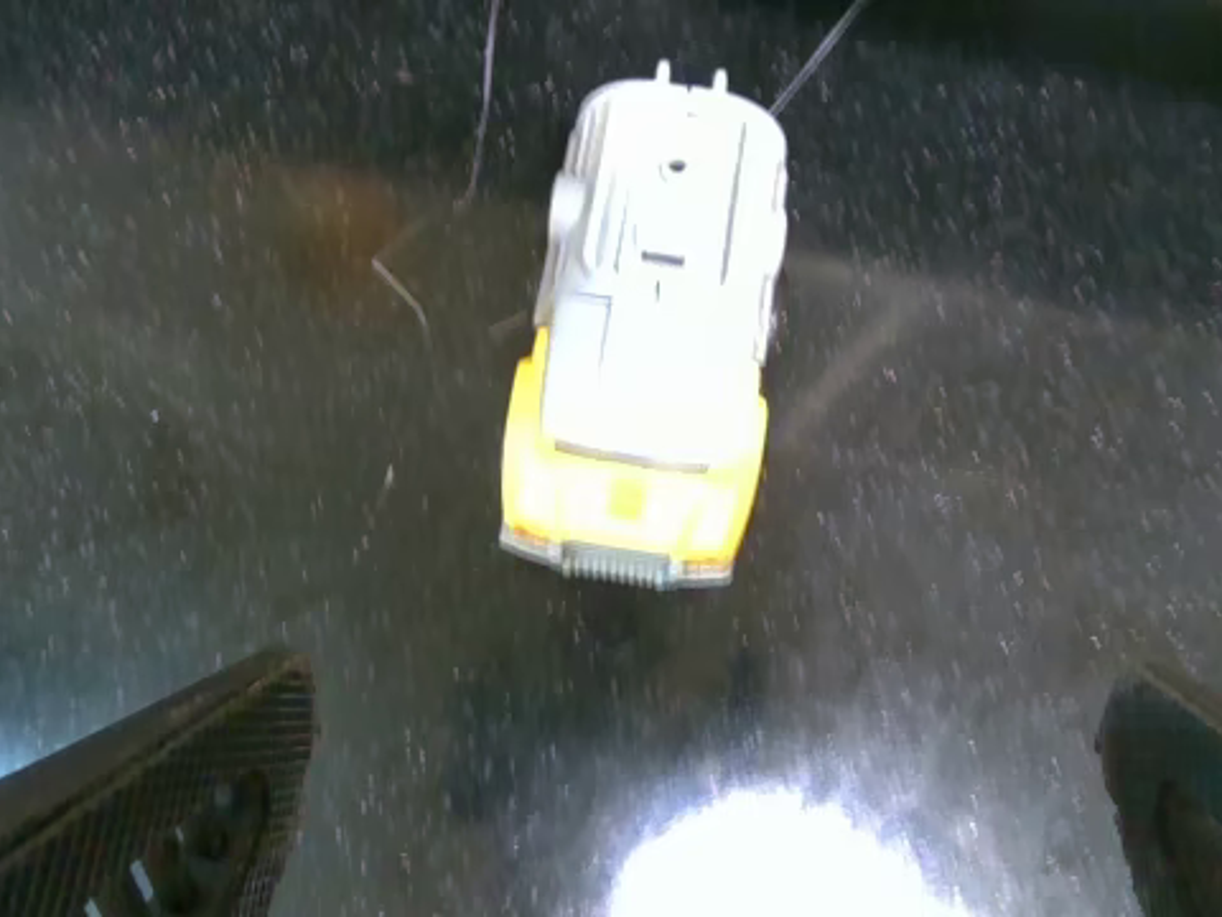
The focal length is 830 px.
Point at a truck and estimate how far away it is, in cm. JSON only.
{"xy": [640, 345], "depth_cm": 15.7}
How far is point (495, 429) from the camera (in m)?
0.223
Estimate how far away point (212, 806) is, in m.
0.082
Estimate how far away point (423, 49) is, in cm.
24.8
